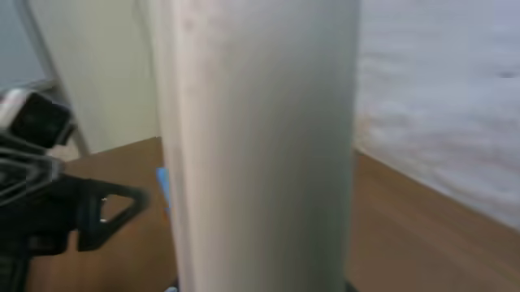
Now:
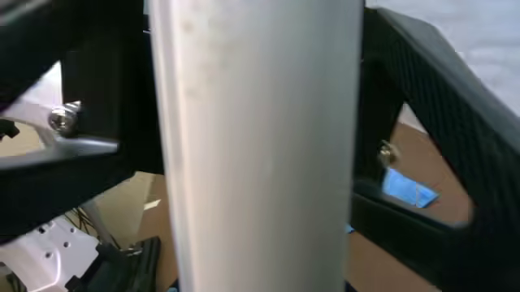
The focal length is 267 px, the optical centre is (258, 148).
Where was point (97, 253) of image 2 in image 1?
out of view
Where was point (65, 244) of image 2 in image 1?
out of view
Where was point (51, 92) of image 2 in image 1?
out of view
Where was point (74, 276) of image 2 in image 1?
out of view
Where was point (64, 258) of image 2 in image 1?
out of view
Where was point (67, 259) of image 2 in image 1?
out of view
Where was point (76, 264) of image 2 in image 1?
out of view
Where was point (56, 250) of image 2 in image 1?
out of view
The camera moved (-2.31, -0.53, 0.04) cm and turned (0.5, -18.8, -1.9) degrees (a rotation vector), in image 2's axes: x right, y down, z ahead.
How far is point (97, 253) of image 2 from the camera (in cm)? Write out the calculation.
Same point in image 1: out of view, so can't triangulate
Estimated depth ≈ 31.7 cm
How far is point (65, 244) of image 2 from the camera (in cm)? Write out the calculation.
Same point in image 1: out of view, so can't triangulate
Estimated depth ≈ 30.3 cm
